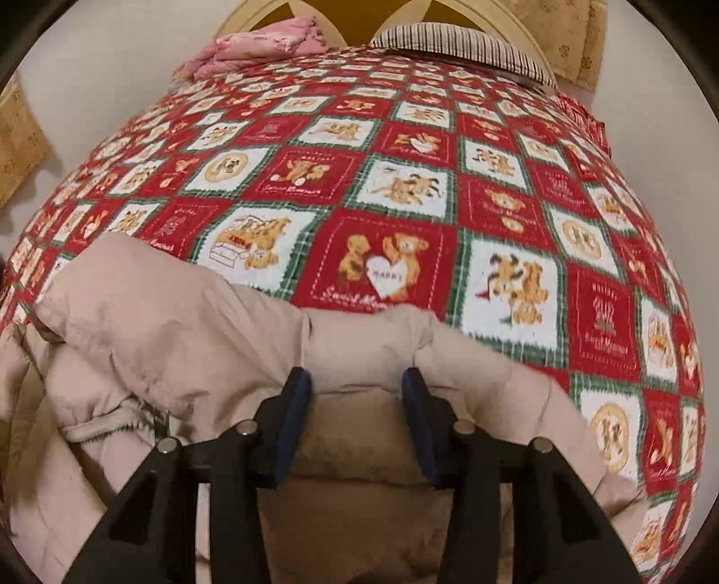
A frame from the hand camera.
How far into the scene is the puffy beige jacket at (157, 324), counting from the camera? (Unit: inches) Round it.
5in

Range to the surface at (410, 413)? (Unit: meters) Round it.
0.10m

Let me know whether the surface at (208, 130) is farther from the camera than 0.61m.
no

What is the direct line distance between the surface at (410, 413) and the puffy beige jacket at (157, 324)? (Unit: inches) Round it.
5in

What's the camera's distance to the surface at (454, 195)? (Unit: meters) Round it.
0.19m

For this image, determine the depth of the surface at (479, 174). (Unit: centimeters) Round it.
21cm

